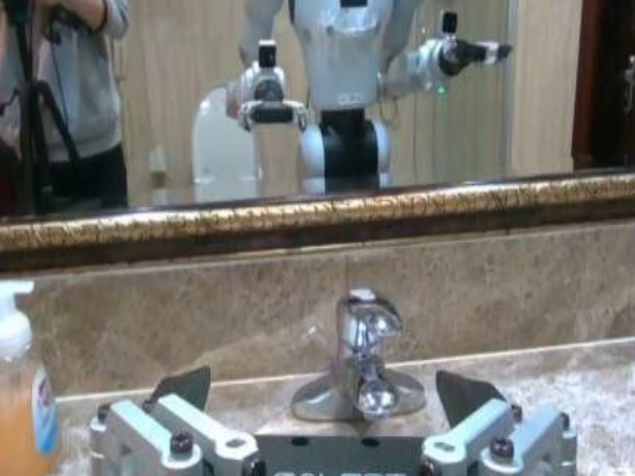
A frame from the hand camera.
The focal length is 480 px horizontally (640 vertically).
Depth estimate for pixel [11, 407], please. In millimeters, please.
377
Depth estimate for pixel [547, 34], please. In millimeters, please.
1716
Depth estimate for pixel [349, 91], please. In millimeters, please.
798
Depth estimate for pixel [352, 244], please. In millimeters, please.
428
